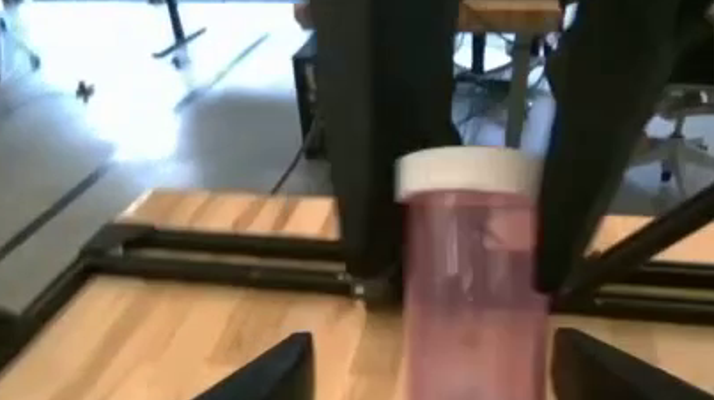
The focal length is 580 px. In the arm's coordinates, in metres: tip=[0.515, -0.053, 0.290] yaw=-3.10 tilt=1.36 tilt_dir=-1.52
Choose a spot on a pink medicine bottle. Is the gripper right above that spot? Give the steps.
Pink medicine bottle: at (466, 186)
Going straight down, the gripper lands at: (432, 356)
Gap right in the image ~ 0.004 m
Gap up in the image ~ -0.007 m (as if seen from straight overhead; perspective puts the point's pixel above the landing spot)
Image right, in the arm's axes = (cos(yaw), sin(yaw)) = (cos(-3.10), sin(-3.10)) = (-0.999, -0.042)
Image up, in the arm's axes = (-sin(yaw), cos(yaw)) = (0.042, -0.999)
Move = gap right * image right + gap up * image up = 0.004 * (-0.999, -0.042) + (-0.007) * (0.042, -0.999) = (-0.004, 0.007) m
New position = tip + move = (0.515, -0.053) + (-0.004, 0.007) = (0.511, -0.046) m
Length of the move = sqrt((-0.004)**2 + 0.007**2) = 0.008 m
Lined up (within 0.02 m)? 0.008 < 0.02, so yes
